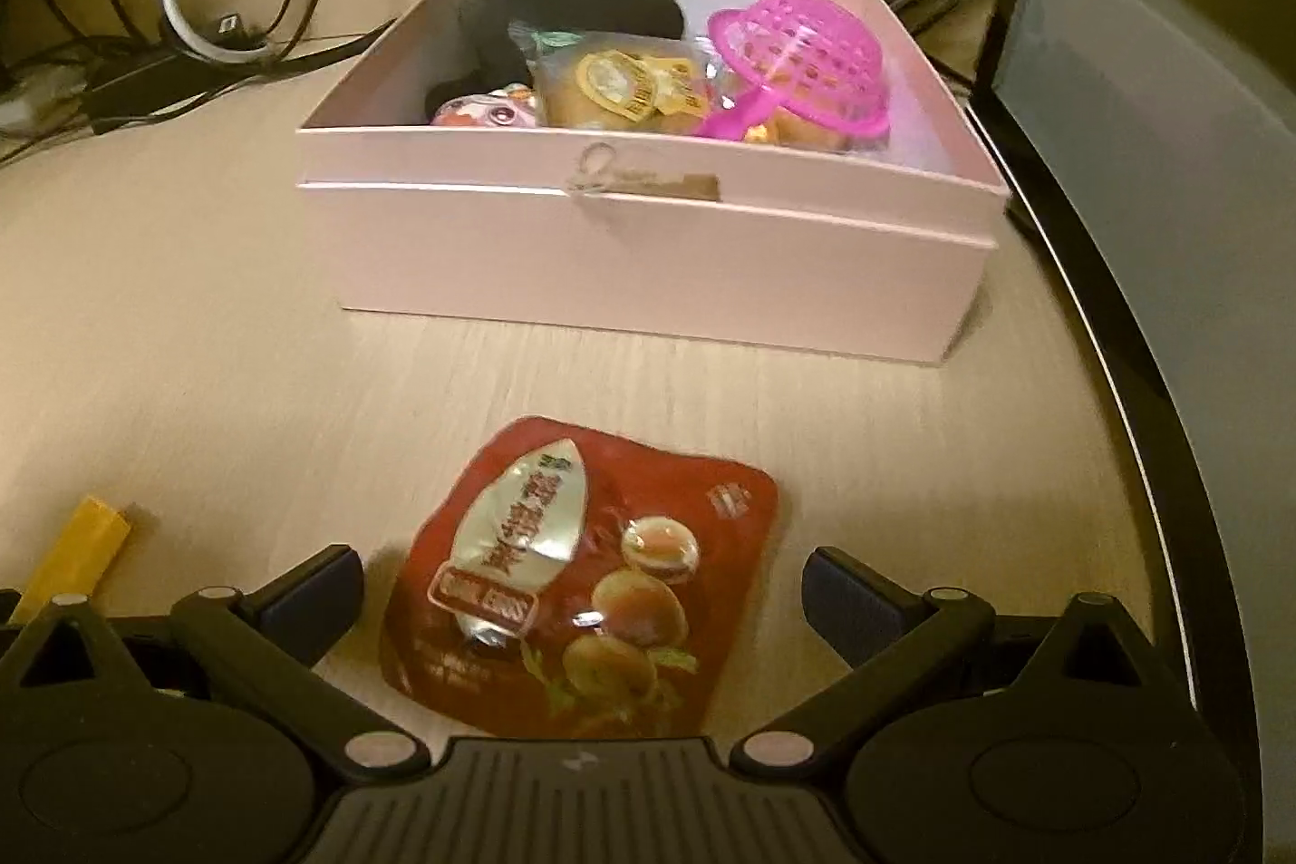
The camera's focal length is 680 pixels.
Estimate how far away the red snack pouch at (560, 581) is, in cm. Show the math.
Real span: about 7.5 cm
Endpoints: (416, 536), (738, 637)
Span in the image = sqrt((738 - 416)^2 + (637 - 536)^2) = 337 px
Depth = focal length * real span / span in the image = 680 * 7.5 / 337 = 15.1 cm
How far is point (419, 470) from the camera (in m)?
0.175
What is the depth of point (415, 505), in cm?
16.8
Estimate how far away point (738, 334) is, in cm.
19.8
